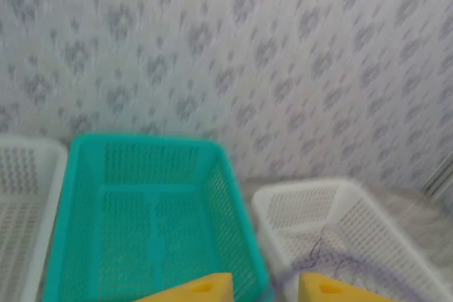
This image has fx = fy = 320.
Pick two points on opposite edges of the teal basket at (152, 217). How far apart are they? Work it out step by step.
Physical size ≈ 26.5 cm
Opposite edges: (53, 242), (247, 215)
Size in the image = √((247 − 53)² + (242 − 215)²) = 196 px
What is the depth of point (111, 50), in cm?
47.9
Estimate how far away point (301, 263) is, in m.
0.594
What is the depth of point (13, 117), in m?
0.510
